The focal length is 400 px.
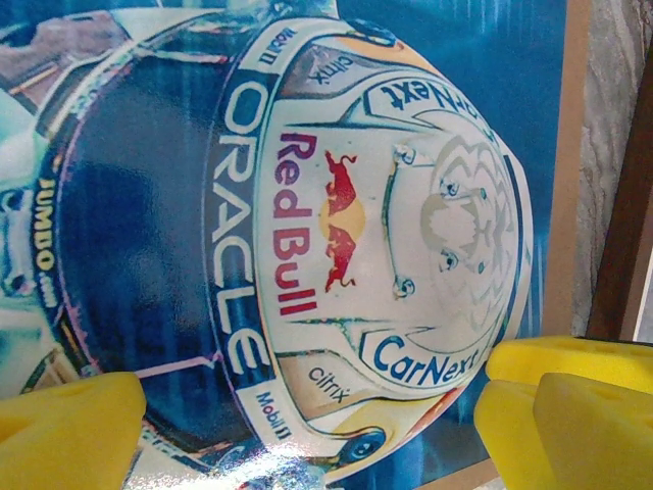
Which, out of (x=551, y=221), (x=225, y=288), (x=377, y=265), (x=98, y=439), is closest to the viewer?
(x=98, y=439)

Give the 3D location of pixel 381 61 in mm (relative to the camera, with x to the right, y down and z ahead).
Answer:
(16, -58, 125)

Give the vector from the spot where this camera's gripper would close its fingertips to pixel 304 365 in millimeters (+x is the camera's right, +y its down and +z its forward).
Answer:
(-9, 1, 26)

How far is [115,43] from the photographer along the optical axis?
0.290ft

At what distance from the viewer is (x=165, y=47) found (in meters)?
0.094

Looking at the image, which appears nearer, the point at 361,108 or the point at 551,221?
the point at 361,108

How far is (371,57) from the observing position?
12.3cm

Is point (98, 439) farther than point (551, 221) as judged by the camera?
No

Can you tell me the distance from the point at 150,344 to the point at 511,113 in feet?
0.504

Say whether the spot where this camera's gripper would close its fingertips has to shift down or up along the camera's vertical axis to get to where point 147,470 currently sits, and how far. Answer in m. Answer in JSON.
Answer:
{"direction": "down", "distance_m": 0.020}

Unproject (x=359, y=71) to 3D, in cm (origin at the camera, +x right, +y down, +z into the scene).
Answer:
(0.9, -5.3, 12.2)

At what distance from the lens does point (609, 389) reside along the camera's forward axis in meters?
0.080

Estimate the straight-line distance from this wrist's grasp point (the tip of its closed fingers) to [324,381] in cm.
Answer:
3.1

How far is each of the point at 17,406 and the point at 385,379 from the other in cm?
9.9

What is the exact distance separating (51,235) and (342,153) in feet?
0.252

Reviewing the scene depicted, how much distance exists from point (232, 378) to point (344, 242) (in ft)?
0.165

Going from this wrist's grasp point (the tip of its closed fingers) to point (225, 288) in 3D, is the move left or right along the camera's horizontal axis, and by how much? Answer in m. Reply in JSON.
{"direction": "left", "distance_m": 0.029}

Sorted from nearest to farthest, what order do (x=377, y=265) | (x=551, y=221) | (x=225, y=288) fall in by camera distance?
(x=225, y=288) < (x=377, y=265) < (x=551, y=221)

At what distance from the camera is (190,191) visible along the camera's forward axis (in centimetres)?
9.9

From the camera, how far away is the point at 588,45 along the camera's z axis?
190 millimetres

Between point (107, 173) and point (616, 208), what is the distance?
9.37 inches

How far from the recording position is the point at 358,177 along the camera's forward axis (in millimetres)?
124

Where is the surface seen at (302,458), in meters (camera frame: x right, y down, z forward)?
(-0.009, 0.064, 0.120)

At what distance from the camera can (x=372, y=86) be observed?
12.4 cm

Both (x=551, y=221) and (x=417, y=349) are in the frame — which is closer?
(x=417, y=349)

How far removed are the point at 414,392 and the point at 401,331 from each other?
25 mm

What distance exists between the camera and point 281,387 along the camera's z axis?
0.377 feet
